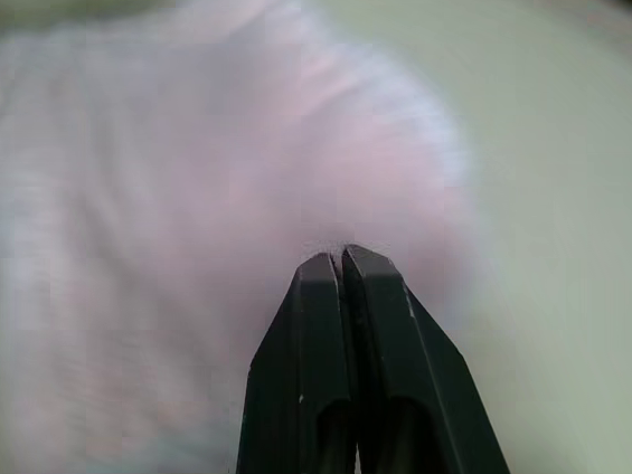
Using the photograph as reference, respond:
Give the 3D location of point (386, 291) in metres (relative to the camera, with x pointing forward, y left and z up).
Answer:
(0.072, -0.011, -0.009)

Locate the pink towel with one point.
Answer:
(167,196)

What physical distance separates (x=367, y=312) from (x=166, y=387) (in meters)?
0.04

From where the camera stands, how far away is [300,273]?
82 millimetres

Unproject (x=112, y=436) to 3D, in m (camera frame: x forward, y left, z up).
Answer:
(0.078, 0.037, -0.037)

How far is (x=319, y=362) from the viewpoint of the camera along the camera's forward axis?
0.204 ft

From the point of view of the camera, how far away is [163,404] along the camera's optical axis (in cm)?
8.2

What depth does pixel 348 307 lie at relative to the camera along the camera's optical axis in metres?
0.08

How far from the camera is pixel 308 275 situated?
0.08m

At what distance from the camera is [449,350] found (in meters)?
0.07

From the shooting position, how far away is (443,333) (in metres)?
0.07

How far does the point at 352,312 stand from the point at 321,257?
0.01m

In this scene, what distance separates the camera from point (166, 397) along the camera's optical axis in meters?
0.08
